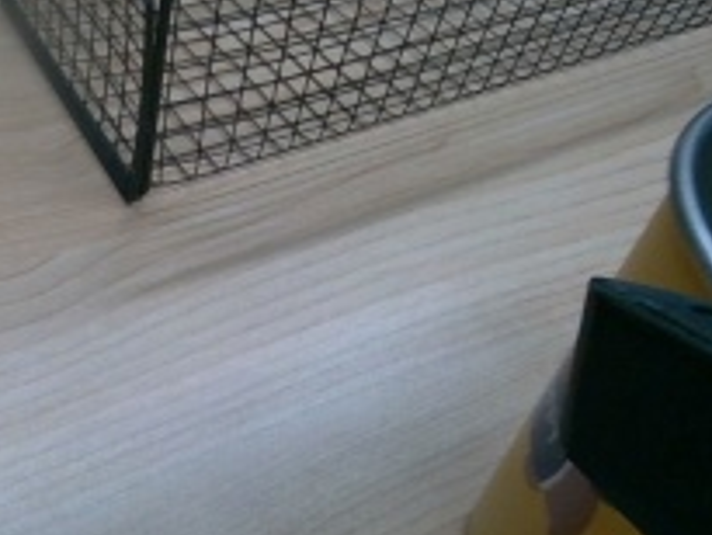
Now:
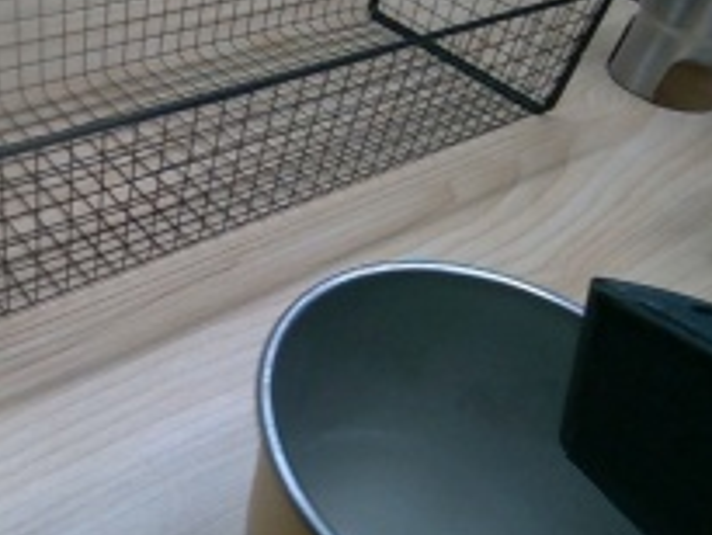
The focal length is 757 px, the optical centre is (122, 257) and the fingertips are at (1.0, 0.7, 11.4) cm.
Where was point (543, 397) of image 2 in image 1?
out of view
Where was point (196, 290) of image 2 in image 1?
[400, 168]
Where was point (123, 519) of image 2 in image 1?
[337, 405]
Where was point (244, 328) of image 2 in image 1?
[460, 212]
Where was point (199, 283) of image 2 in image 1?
[403, 161]
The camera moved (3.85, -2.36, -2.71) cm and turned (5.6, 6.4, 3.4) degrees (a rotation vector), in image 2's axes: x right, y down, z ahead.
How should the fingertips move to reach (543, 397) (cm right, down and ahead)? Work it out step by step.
Match in image 1: out of view, so can't triangulate
Depth by eye ~ 16.9 cm
Right of the camera = (x - centre x) * depth / focal length = (543 - 122) * 16.9 / 757 = 9.4 cm
Down from the camera = (y - centre y) * depth / focal length = (397 - 257) * 16.9 / 757 = 3.1 cm
Offset = (right, down, depth) - fingertips = (9.4, 3.1, 16.9) - (1.0, 0.7, 11.4) = (8.4, 2.4, 5.5) cm
Would closing now pinch that exact spot? no
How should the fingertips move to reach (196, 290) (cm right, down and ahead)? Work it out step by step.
Match in image 1: (400, 168)
Lens distortion: small
Corrected for the turn = (400, 168) rotated by (-5.6, -6.4, -3.4) degrees = (302, 231)
Disparity in x = 302 - 196 = 106 px
Pixels from centre = 302 - 122 = 180 px
Depth = (focal length * move right - pixels from centre * move ahead) / disparity = (757 * 3.85 - 180 * (-2.71)) / 106 = (2914.45 - (-487.8)) / 106 = 3402.25 / 106 = 32.1 cm
Right of the camera = (x - centre x) * depth / focal length = (196 - 122) * 32.1 / 757 = 3.1 cm
Down from the camera = (y - centre y) * depth / focal length = (290 - 257) * 32.1 / 757 = 1.4 cm
Offset = (right, down, depth) - fingertips = (3.1, 1.4, 32.1) - (1.0, 0.7, 11.4) = (2.1, 0.7, 20.7) cm
Would closing now pinch that exact spot? no
